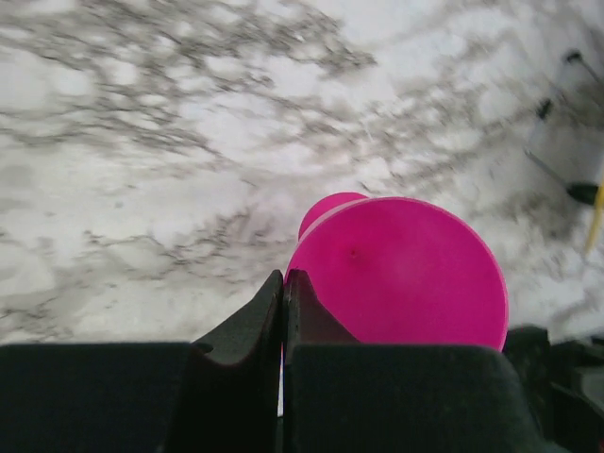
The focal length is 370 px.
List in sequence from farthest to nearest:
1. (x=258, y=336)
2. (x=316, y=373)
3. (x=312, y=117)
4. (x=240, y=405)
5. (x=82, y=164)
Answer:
(x=312, y=117) → (x=82, y=164) → (x=258, y=336) → (x=240, y=405) → (x=316, y=373)

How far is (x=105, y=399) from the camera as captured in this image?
0.098 feet

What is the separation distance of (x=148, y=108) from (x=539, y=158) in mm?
481

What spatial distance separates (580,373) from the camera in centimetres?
29.4

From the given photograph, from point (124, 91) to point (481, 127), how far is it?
0.40 meters

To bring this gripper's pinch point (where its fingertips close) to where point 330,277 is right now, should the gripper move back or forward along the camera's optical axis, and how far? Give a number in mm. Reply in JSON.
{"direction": "forward", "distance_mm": 35}

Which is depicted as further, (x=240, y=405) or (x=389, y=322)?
(x=389, y=322)

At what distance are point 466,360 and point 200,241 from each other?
348mm

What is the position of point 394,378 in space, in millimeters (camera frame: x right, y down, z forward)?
(8, 12, 31)

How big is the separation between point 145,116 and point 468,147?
1.196 feet

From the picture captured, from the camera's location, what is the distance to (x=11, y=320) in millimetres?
316

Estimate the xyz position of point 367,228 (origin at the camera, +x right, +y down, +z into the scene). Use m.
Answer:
(0.029, -0.001, 0.176)

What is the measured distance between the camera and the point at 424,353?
0.03 meters

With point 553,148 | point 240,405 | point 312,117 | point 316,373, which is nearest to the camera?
point 316,373

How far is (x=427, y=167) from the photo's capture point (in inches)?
17.14

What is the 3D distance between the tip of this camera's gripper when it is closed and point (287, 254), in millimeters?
242

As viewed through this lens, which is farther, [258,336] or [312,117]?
[312,117]

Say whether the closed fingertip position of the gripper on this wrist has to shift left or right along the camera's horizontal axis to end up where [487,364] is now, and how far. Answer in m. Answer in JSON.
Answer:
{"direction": "right", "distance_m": 0.023}

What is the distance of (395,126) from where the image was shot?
1.369ft

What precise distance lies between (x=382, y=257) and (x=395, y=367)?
6.06 inches

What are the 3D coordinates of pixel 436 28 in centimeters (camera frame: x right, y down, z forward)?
(15.1, -23.4, 42.3)

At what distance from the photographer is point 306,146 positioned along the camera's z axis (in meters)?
0.39

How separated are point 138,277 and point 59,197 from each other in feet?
0.32

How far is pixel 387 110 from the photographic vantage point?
412 mm

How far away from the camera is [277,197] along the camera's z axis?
38.1cm

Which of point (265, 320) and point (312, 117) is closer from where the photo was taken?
point (265, 320)

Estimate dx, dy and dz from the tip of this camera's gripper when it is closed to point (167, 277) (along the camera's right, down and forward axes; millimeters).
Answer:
(-125, 26, 204)
